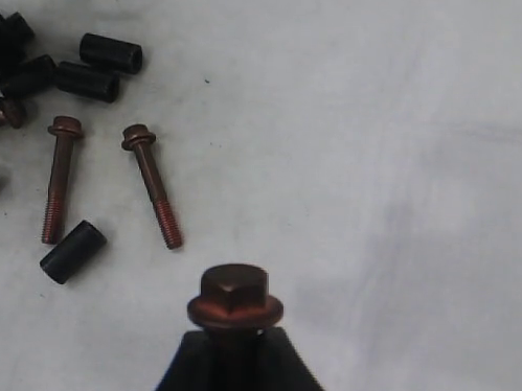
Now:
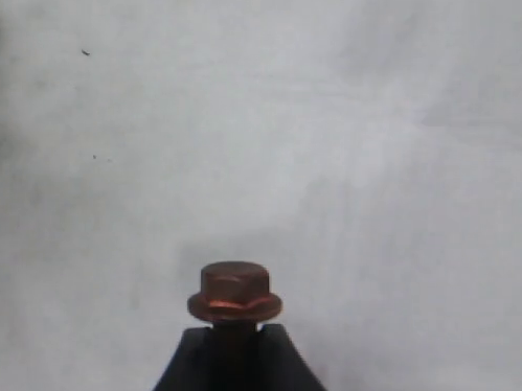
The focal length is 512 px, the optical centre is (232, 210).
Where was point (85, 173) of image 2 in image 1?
[205, 154]
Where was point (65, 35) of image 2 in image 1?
[195, 70]
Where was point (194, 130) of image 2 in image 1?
[275, 128]
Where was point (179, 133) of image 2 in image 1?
[266, 130]
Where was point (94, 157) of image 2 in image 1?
[211, 144]
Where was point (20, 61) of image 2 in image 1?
[167, 85]
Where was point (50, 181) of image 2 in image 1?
[183, 159]
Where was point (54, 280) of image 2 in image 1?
[183, 222]
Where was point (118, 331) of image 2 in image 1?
hidden
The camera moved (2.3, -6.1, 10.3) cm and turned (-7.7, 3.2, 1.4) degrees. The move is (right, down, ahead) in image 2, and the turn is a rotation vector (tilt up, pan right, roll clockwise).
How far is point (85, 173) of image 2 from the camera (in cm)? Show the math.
Match in image 1: (205, 154)
Lens distortion: small
Without the rotation = (205, 154) rotated by (7.7, -3.2, -1.4) degrees = (173, 84)
Parallax in y = 84 - 173 = -89 px
Pixels from centre = 84 - 210 = -126 px
Depth = (focal length * move down - pixels from centre * move ahead) / parallax = (512 * (-6.1) - (-126) * 10.3) / (-89) = (-3123.2 - (-1297.8)) / (-89) = -1825.4 / (-89) = 20.5 cm
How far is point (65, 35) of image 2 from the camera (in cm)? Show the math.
Match in image 1: (195, 70)
Lens distortion: small
Without the rotation = (195, 70) rotated by (7.7, -3.2, -1.4) degrees = (159, -7)
Parallax in x = 159 - 65 = 94 px
Pixels from centre = 159 - 232 = -73 px
Depth = (focal length * move right - pixels from centre * move ahead) / parallax = (512 * 2.3 - (-73) * 10.3) / 94 = (1177.6 - (-751.9)) / 94 = 1929.5 / 94 = 20.5 cm
